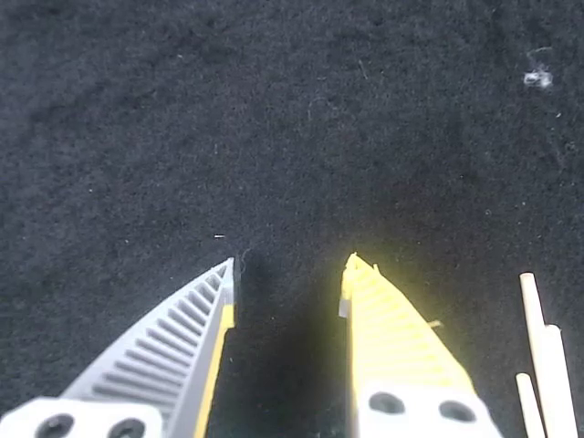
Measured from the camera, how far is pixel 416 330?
94 millimetres

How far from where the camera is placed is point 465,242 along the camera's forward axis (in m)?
0.145

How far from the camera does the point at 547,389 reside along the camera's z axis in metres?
0.156

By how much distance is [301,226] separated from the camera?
0.133 meters

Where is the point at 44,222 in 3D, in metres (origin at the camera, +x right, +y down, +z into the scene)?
(-0.068, 0.002, 0.119)

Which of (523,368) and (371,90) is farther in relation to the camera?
(523,368)

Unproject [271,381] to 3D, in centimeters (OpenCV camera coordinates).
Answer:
(-0.3, 5.5, 13.7)

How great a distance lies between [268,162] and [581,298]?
0.130 metres

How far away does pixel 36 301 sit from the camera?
121 millimetres

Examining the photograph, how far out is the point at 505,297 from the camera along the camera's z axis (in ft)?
0.494

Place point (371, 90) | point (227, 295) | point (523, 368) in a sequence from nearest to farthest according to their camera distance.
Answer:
point (227, 295) < point (371, 90) < point (523, 368)

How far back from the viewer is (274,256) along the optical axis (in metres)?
0.132

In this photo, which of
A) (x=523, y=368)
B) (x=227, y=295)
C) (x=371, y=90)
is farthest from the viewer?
(x=523, y=368)

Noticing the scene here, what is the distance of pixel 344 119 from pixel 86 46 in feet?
0.254

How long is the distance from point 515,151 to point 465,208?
2.7 centimetres

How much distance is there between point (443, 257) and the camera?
0.473 feet

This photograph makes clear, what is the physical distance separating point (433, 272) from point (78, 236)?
11.5 centimetres

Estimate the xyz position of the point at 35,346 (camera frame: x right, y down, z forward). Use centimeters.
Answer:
(-7.3, 3.9, 12.3)

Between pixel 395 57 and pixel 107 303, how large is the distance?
117 millimetres

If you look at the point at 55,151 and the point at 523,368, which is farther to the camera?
the point at 523,368

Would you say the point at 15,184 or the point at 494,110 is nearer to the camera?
the point at 15,184

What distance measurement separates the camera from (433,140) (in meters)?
0.138

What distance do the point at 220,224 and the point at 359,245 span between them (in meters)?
0.046
